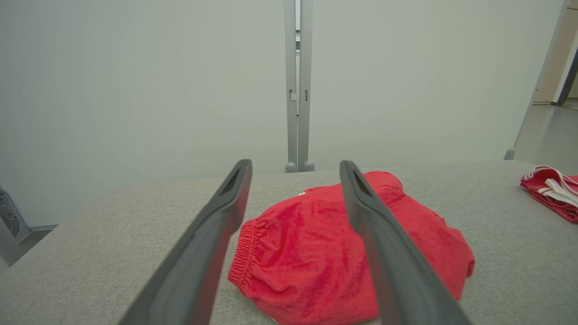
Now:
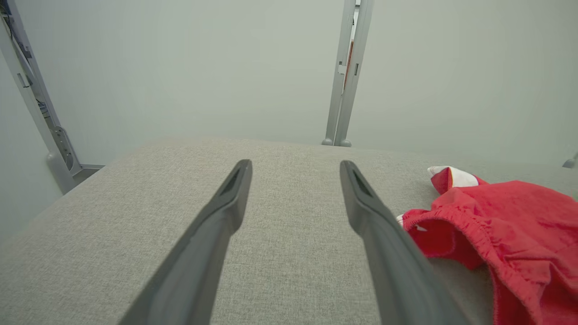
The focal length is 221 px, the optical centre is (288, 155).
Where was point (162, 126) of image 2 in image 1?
[116, 173]
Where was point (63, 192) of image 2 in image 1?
[10, 263]
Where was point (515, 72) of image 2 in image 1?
[445, 81]
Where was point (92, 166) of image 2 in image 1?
[43, 227]
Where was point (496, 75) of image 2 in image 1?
[430, 85]
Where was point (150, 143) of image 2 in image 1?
[99, 199]
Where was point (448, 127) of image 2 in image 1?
[398, 136]
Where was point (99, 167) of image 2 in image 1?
[51, 227]
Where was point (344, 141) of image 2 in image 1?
[307, 162]
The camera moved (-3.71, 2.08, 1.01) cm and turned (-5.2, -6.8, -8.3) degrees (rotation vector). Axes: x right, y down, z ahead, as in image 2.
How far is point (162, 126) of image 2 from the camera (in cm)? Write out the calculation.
Same point in image 1: (116, 173)
Lens distortion: small
Corrected for the turn = (116, 173) rotated by (5.2, 6.8, 8.3) degrees = (155, 131)
Disparity in x = 155 - 162 = -7 px, too small to triangulate
Estimated depth ~ 79.7 cm
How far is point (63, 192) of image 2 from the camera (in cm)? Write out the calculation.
Same point in image 1: (10, 263)
Lens distortion: too large to triangulate
Estimated depth ~ 63.1 cm
